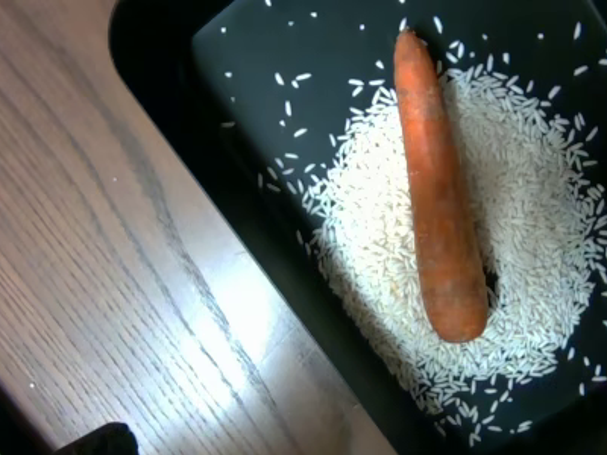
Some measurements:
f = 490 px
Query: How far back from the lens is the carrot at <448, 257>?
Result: about 20.6 centimetres
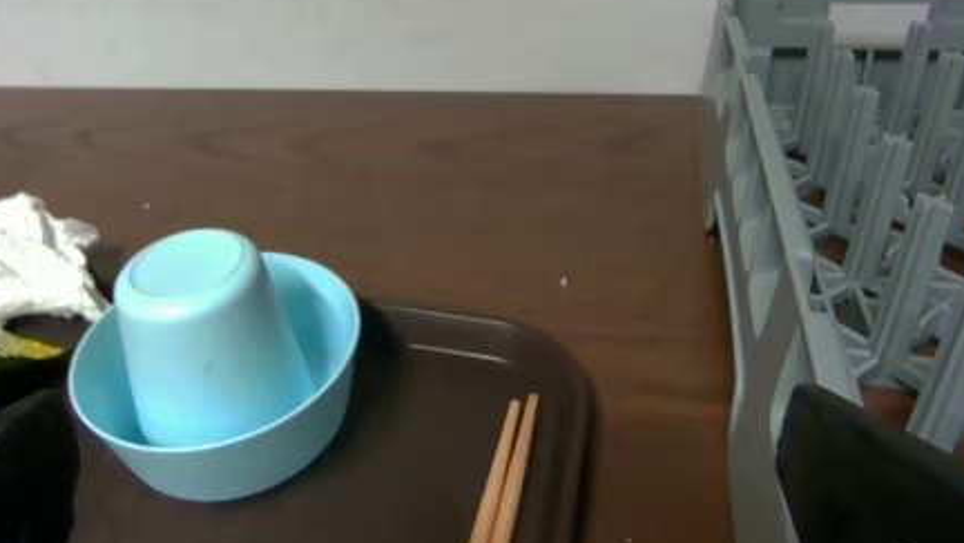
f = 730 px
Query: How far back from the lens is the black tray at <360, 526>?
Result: about 27.4 centimetres
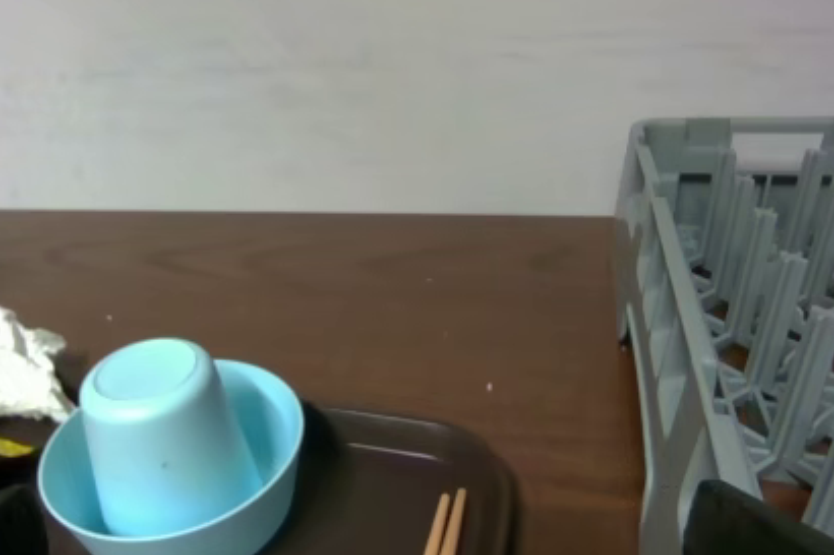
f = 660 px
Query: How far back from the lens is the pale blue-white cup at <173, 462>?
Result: about 26.7 centimetres
